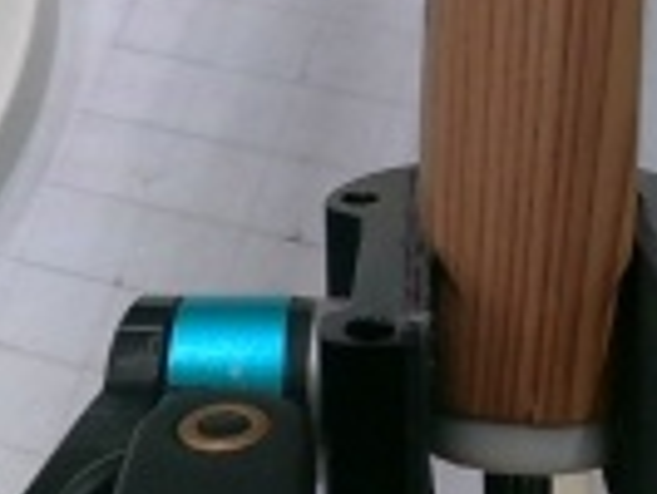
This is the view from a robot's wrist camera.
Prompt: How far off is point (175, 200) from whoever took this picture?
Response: approximately 24.7 centimeters

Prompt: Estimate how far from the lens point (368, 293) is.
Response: approximately 8.5 centimeters

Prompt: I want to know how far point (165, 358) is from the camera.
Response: approximately 8.5 centimeters

